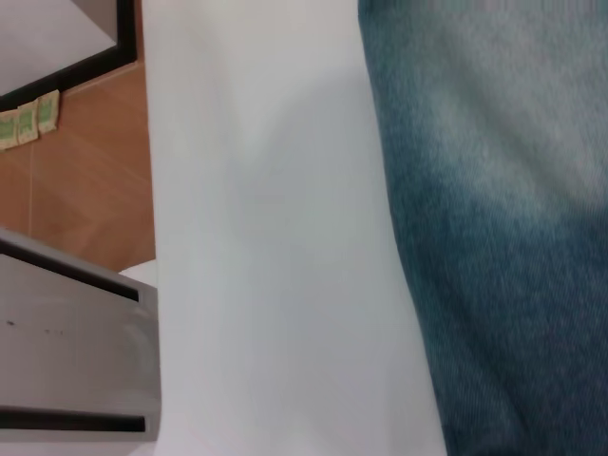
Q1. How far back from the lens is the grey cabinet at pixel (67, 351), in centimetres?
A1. 56.2 cm

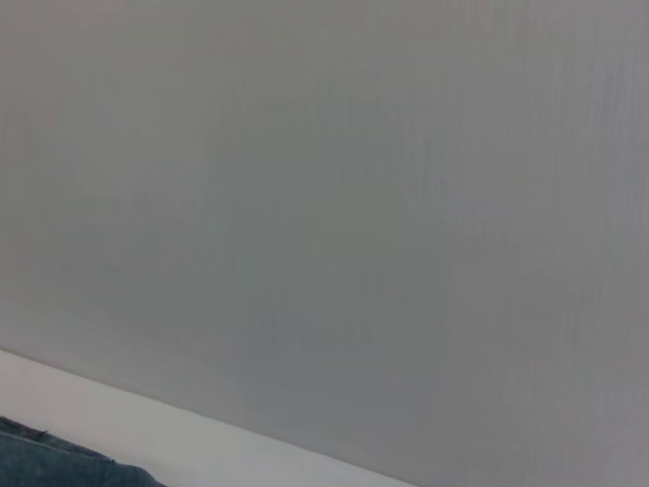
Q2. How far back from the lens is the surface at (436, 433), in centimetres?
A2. 35.6 cm

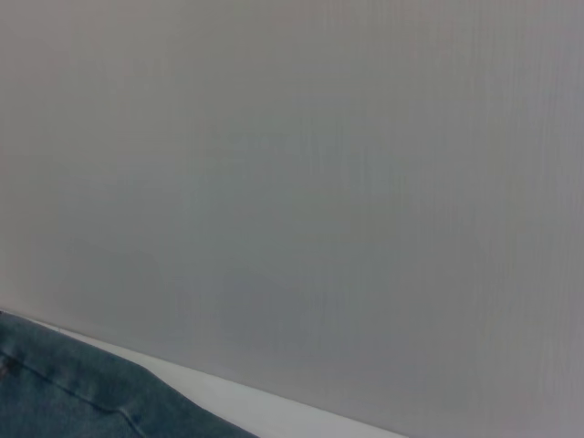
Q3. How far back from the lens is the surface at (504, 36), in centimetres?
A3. 25.5 cm

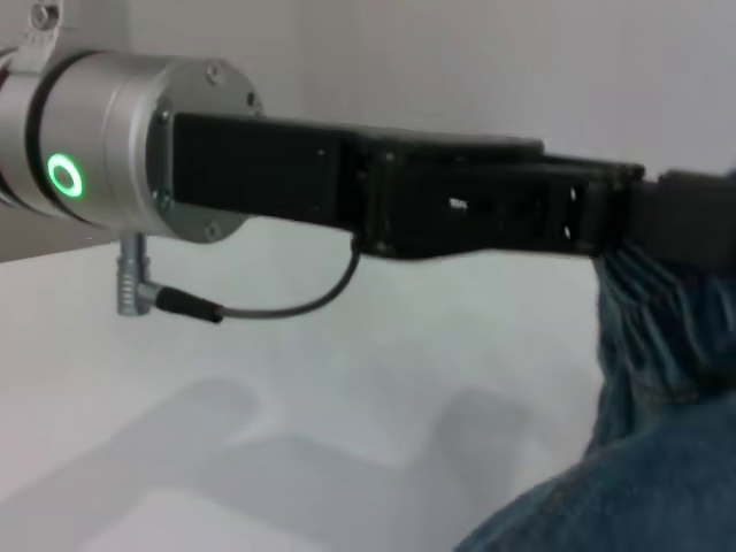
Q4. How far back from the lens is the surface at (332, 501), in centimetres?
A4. 38.8 cm

